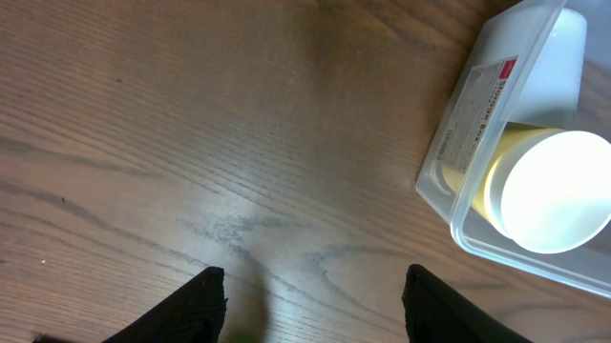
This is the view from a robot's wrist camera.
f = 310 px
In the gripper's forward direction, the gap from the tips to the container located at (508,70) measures 13.3 centimetres.
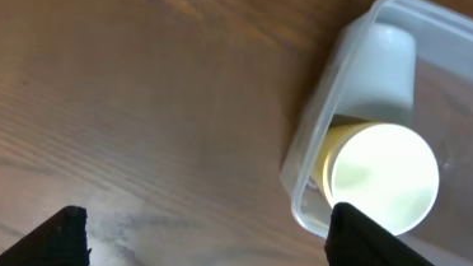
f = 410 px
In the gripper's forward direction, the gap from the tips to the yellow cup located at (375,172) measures 16.0 centimetres.
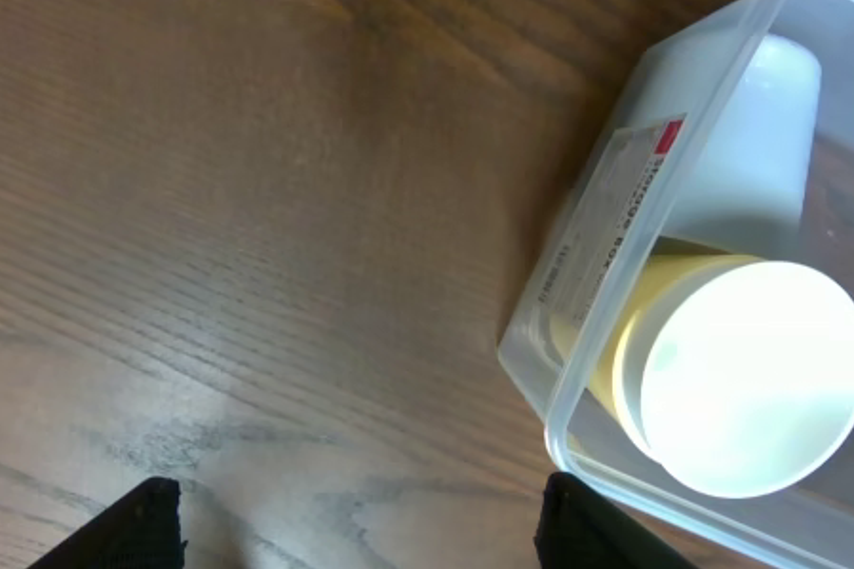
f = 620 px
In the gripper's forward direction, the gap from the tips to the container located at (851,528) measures 17.0 centimetres.
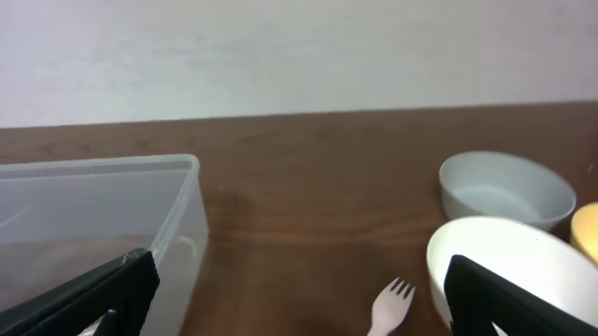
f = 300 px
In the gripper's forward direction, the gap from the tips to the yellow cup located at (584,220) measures 15.8 centimetres.
